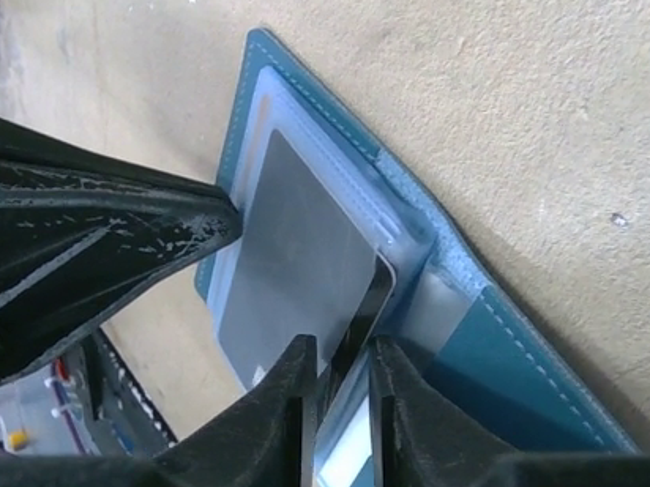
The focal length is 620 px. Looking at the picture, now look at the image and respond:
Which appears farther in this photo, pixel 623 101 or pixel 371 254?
pixel 371 254

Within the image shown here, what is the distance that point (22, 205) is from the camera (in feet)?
0.494

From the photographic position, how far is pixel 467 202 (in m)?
0.126

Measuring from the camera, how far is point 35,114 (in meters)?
0.404

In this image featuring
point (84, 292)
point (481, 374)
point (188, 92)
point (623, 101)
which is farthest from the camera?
point (188, 92)

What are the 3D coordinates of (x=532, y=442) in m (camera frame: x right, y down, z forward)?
(0.040, 0.038, 0.115)

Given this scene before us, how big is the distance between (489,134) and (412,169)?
0.023 metres

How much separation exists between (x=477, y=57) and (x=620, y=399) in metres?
0.068

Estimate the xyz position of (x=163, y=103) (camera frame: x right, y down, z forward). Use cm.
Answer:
(-6.0, -5.2, 23.7)

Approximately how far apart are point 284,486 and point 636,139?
0.242 ft

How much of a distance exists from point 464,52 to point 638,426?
7.6cm

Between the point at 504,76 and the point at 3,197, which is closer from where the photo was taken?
the point at 504,76

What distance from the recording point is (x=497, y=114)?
0.116 m

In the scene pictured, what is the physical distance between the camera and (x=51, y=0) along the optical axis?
31.8cm

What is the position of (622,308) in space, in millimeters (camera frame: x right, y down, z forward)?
(51, 11, 103)

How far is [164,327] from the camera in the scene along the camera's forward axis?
11.89 inches

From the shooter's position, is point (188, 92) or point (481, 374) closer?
point (481, 374)

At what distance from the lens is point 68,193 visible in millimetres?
154

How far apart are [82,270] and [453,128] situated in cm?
10.8

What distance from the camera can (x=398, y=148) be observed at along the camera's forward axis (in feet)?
0.458

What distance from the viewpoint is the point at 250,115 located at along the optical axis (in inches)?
6.83

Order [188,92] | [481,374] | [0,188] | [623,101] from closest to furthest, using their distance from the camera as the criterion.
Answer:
[623,101] < [481,374] < [0,188] < [188,92]
